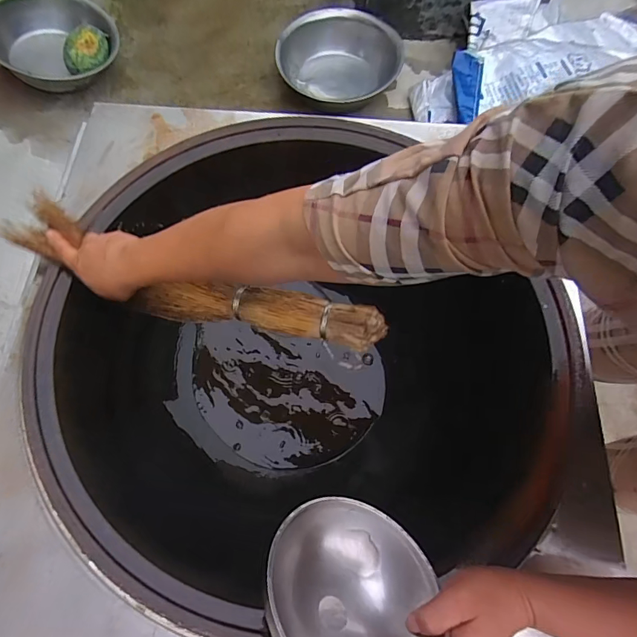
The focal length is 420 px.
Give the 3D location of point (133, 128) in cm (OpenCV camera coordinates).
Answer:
(-28.1, -28.3, 61.4)

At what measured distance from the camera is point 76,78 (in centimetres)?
143.1

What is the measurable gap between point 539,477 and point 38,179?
1612 millimetres

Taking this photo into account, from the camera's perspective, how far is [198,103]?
5.198 ft

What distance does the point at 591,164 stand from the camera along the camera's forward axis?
187mm

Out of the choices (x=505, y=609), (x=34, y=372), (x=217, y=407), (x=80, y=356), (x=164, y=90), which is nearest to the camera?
(x=505, y=609)

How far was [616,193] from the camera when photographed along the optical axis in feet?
0.60

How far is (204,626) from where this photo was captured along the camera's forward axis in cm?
36.3

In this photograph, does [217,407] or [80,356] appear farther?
[217,407]

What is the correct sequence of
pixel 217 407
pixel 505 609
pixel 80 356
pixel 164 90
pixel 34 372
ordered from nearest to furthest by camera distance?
1. pixel 505 609
2. pixel 34 372
3. pixel 80 356
4. pixel 217 407
5. pixel 164 90

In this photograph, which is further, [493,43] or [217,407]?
[493,43]

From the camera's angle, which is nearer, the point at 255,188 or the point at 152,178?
the point at 152,178

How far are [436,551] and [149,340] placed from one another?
0.48m

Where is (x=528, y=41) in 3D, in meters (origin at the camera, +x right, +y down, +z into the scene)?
(0.702, -0.937, 1.542)

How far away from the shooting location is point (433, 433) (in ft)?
2.01

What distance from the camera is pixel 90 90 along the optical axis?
1470 mm

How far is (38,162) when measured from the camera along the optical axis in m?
1.36

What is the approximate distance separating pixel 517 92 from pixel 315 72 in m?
0.74

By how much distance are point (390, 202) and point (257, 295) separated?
213 millimetres

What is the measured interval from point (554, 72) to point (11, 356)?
1.73 meters

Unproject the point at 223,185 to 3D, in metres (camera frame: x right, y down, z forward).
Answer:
(-0.145, -0.196, 0.621)

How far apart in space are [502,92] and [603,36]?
22.67 inches

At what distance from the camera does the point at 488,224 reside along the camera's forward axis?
9.25 inches
